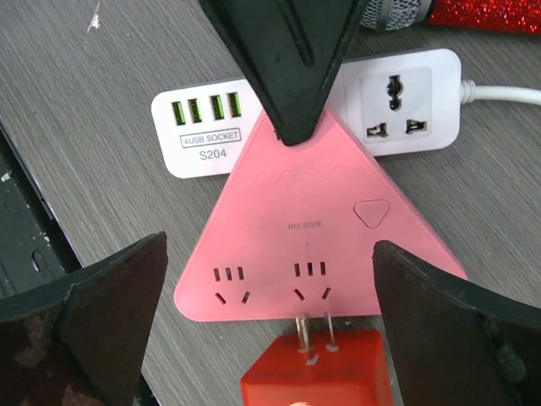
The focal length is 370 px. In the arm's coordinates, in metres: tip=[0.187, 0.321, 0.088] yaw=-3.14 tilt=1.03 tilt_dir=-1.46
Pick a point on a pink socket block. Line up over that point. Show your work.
Pink socket block: pixel (312, 202)
Going straight down, the gripper lands at: (281, 247)
Error right in the image: about 0.016 m
Error up in the image: about 0.021 m
Image right, in the arm's axes = (cos(yaw), sin(yaw)) = (cos(-3.14), sin(-3.14)) = (-1.000, -0.002)
Image up, in the arm's axes = (-sin(yaw), cos(yaw)) = (0.002, -1.000)
Move = error right * image right + error up * image up = 0.016 * (-1.000, -0.002) + 0.021 * (0.002, -1.000) = (-0.016, -0.021) m
Goal = tip + move = (0.187, 0.321) + (-0.016, -0.021) = (0.171, 0.300) m
Distance to move = sqrt((-0.016)^2 + (-0.021)^2) = 0.026 m
Lined up already (within 0.02 m)? 0.026 >= 0.02, so no
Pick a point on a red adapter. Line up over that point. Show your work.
Red adapter: pixel (312, 371)
Going straight down, the gripper lands at: (281, 247)
Error right in the image: about 0.016 m
Error up in the image: about -0.056 m
Image right, in the arm's axes = (cos(yaw), sin(yaw)) = (cos(-3.14), sin(-3.14)) = (-1.000, -0.002)
Image up, in the arm's axes = (-sin(yaw), cos(yaw)) = (0.002, -1.000)
Move = error right * image right + error up * image up = 0.016 * (-1.000, -0.002) + (-0.056) * (0.002, -1.000) = (-0.016, 0.056) m
Goal = tip + move = (0.187, 0.321) + (-0.016, 0.056) = (0.171, 0.377) m
Distance to move = sqrt((-0.016)^2 + 0.056^2) = 0.058 m
Lined up already (within 0.02 m)? 0.058 >= 0.02, so no
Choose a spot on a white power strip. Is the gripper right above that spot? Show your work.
White power strip: pixel (394, 96)
Going straight down, the gripper lands at: (281, 247)
Error right in the image: about 0.057 m
Error up in the image: about 0.076 m
Image right, in the arm's axes = (cos(yaw), sin(yaw)) = (cos(-3.14), sin(-3.14)) = (-1.000, -0.002)
Image up, in the arm's axes = (-sin(yaw), cos(yaw)) = (0.002, -1.000)
Move = error right * image right + error up * image up = 0.057 * (-1.000, -0.002) + 0.076 * (0.002, -1.000) = (-0.057, -0.076) m
Goal = tip + move = (0.187, 0.321) + (-0.057, -0.076) = (0.130, 0.245) m
Distance to move = sqrt((-0.057)^2 + (-0.076)^2) = 0.095 m
Lined up (within 0.02 m)? 0.095 >= 0.02, so no
